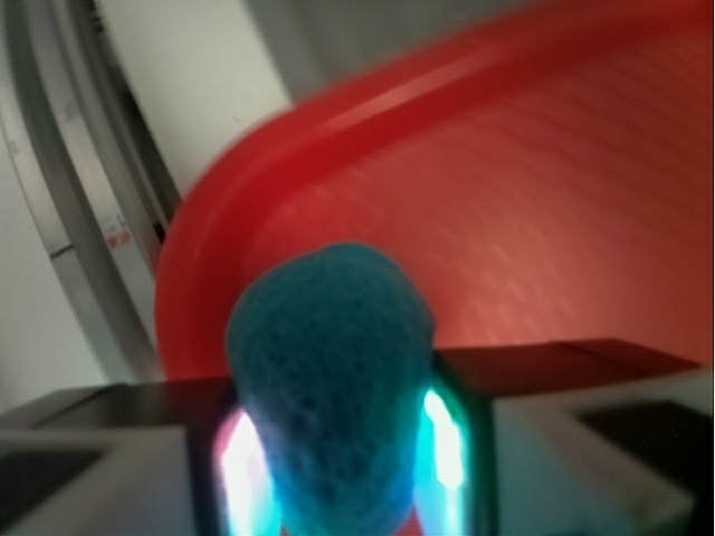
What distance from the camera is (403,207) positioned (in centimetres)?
10.2

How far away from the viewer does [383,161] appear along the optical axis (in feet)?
0.327

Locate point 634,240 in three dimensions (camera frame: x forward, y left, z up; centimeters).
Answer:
(10.3, -8.7, 1.0)

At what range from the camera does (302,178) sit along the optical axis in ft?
0.317

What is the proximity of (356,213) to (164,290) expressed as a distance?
5.4 cm

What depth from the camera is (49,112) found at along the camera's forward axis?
96 mm

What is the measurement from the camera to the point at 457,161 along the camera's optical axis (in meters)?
0.100

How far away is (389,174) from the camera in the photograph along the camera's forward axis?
0.329 feet

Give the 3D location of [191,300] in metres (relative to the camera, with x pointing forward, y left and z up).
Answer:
(0.094, 0.038, -0.007)

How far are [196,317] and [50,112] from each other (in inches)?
2.83

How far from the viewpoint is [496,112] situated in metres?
0.098

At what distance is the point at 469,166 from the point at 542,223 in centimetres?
2.7

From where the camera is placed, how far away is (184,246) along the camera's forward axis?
91mm

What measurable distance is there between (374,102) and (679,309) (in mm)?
111

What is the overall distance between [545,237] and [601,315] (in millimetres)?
30

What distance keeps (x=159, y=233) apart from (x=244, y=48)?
61mm

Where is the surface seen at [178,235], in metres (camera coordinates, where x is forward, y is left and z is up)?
(0.090, 0.040, 0.009)

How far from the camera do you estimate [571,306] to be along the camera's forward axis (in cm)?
10.6
